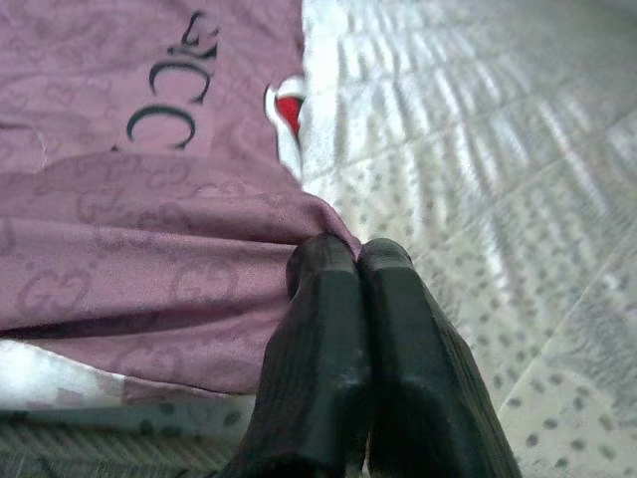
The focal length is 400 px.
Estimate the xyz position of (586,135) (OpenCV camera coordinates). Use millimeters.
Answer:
(352, -130, 527)

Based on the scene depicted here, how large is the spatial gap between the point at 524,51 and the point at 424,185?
1.692 feet

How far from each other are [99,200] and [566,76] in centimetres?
77.1

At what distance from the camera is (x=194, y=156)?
0.247 m

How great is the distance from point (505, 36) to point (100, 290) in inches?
32.41

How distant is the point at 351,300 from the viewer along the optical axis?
0.220 feet

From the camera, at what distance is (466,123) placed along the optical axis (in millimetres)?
452

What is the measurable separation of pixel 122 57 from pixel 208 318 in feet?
0.895

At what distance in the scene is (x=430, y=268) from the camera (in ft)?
0.941

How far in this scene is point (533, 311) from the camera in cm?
28.6

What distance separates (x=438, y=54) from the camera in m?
0.570

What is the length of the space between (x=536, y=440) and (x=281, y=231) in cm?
20.7

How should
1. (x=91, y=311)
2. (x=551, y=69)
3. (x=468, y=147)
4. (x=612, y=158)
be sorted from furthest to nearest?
(x=551, y=69), (x=612, y=158), (x=468, y=147), (x=91, y=311)

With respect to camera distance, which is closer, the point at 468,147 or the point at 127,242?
the point at 127,242

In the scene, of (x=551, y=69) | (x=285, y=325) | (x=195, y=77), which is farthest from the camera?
(x=551, y=69)

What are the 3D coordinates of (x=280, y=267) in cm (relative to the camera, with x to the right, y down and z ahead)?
(-1.0, 0.9, 10.9)

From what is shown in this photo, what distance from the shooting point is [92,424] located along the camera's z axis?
0.160 metres

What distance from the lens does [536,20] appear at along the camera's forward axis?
87.1 cm

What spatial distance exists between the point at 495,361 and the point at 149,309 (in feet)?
0.708

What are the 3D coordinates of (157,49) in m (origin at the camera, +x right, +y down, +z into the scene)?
(-0.127, -0.148, 0.322)

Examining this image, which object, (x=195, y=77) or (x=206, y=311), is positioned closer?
(x=206, y=311)

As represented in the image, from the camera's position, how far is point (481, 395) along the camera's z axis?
2.38 inches
